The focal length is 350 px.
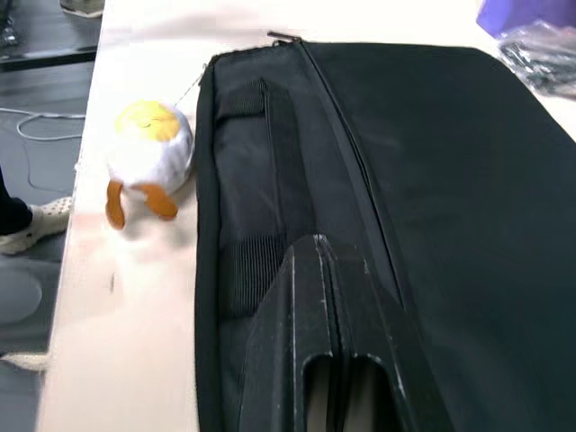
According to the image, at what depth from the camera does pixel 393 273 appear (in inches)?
7.77

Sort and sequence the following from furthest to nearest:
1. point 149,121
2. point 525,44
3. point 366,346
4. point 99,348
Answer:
point 525,44, point 149,121, point 99,348, point 366,346

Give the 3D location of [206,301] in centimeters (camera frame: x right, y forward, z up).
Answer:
(-4.4, 19.5, -4.8)

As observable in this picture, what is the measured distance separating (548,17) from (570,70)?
0.364 ft

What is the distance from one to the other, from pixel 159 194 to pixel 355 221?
12.8 cm

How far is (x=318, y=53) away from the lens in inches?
13.22

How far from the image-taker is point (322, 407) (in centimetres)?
6.2

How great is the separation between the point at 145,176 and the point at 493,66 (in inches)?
13.86

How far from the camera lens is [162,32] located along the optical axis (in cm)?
38.5

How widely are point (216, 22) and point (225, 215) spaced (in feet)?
0.947

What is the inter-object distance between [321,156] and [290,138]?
2.8cm

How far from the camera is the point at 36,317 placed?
37.9cm

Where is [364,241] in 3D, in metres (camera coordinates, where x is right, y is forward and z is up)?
(0.047, 0.211, -0.016)

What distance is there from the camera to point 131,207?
0.760 feet

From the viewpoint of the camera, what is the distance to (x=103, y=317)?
188 millimetres

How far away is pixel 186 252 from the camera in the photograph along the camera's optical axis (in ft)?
0.700

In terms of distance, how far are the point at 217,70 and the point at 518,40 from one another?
350 mm

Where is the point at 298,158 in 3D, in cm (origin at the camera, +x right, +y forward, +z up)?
(0.9, 25.1, 4.0)

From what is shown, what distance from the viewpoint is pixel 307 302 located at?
0.066 meters

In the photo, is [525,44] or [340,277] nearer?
[340,277]

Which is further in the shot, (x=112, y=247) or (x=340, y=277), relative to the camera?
(x=112, y=247)

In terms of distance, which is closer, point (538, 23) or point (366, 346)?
point (366, 346)

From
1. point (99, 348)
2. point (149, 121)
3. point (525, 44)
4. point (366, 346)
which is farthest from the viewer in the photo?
point (525, 44)
